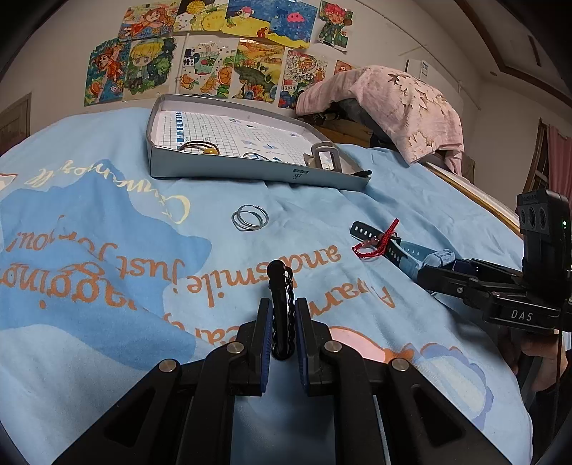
the watch strap at pixel (372, 238) camera range: 207mm.
the grey tray at pixel (257, 172) depth: 251mm.
straight-line distance the watch strap at pixel (372, 238) to the spot at (384, 154): 460mm.
the black hair clip at pixel (281, 286) distance from the pink cloth at pixel (393, 104): 708mm.
the pink cloth at pixel (393, 104)/the black hair clip at pixel (281, 286) farther from lens: The pink cloth.
the spot at (258, 180) depth value: 264mm.
the spot at (195, 250) depth: 157mm.
